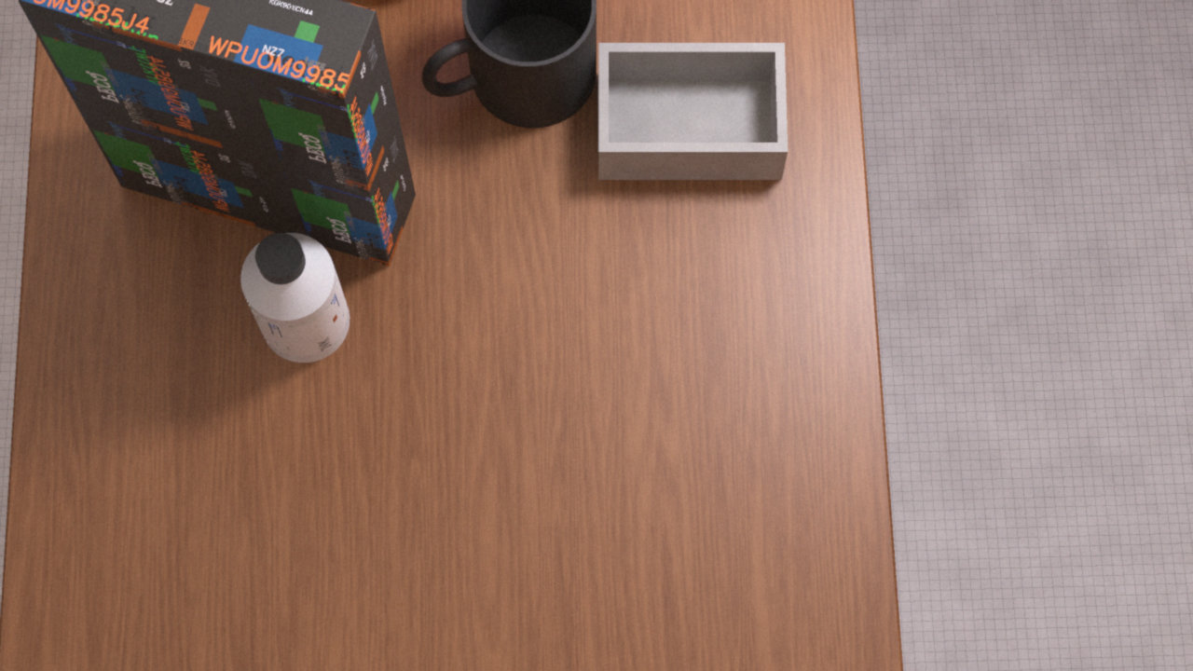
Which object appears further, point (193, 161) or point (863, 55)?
point (863, 55)

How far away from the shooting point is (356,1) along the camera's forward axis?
1524mm

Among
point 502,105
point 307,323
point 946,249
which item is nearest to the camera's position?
point 307,323

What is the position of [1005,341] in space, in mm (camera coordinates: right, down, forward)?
(455, 7, 2361)

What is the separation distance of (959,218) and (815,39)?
0.933m

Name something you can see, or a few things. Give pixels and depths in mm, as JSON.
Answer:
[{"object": "tray", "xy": [692, 111], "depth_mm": 1493}, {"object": "bottle", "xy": [295, 296], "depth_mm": 1344}]

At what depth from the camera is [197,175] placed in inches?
55.31

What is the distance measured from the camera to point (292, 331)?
1.374 meters

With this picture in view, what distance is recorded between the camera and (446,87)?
1465 millimetres

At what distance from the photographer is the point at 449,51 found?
4.645 ft

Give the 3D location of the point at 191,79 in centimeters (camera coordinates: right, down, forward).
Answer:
(-23.8, -15.0, 124.6)

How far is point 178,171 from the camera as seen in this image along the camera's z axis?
1.408 meters

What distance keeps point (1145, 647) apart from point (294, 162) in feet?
4.212

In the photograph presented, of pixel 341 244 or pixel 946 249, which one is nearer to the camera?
pixel 341 244

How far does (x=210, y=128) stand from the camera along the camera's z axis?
1313 mm

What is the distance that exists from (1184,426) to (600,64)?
3.682 feet

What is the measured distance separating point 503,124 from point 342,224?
0.154 meters

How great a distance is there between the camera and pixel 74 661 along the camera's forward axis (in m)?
1.373
